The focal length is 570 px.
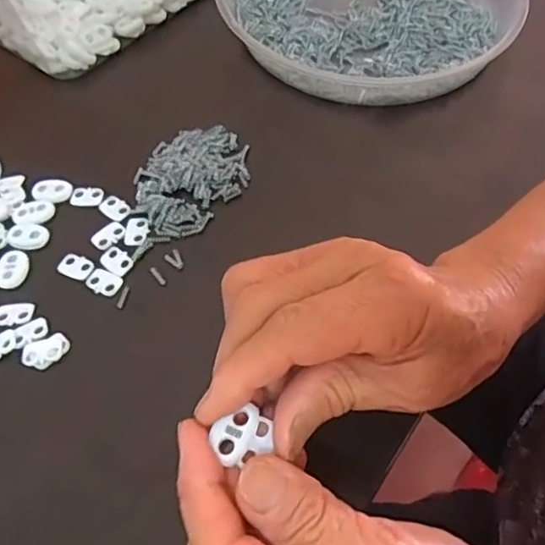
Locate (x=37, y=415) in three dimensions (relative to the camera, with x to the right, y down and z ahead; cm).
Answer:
(-11.0, 6.6, 30.2)

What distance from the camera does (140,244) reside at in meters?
0.344

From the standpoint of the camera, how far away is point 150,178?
0.367m

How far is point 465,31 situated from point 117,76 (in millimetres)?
267

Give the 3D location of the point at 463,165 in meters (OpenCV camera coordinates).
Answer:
(0.127, -0.071, 0.360)

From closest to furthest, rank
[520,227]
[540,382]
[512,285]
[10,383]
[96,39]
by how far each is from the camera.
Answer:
[512,285], [520,227], [10,383], [96,39], [540,382]

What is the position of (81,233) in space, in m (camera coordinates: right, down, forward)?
(-0.109, -0.025, 0.353)

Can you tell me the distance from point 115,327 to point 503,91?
32.1 cm

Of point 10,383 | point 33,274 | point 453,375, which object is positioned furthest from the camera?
point 33,274

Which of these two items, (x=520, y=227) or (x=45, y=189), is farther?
(x=45, y=189)

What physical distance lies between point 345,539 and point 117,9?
40.2 centimetres

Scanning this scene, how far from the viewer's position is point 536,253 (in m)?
0.245

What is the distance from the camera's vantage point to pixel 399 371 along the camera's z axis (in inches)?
8.02

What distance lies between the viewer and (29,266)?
343 mm

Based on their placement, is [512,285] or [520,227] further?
[520,227]

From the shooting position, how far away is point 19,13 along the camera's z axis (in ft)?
1.389

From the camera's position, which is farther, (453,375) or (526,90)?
(526,90)

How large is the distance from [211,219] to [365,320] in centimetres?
18.1

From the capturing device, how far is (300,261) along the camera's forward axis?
22.1cm

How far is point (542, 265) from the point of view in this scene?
0.789 feet

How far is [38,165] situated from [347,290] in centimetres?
26.0

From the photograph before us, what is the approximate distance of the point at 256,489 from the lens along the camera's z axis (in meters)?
0.198

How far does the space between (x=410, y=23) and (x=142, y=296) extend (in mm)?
289
